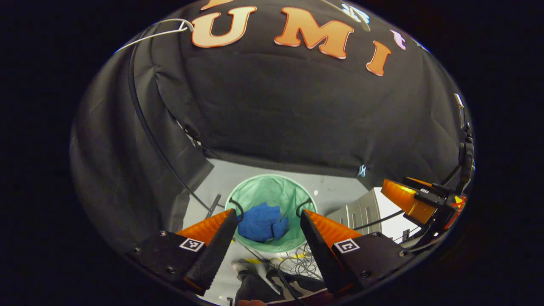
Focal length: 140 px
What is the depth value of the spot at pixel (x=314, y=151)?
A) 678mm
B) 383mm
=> A
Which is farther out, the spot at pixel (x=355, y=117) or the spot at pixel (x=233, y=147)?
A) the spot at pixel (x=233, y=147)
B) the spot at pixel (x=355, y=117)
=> A
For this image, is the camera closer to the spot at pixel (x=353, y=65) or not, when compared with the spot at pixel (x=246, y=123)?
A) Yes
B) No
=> A
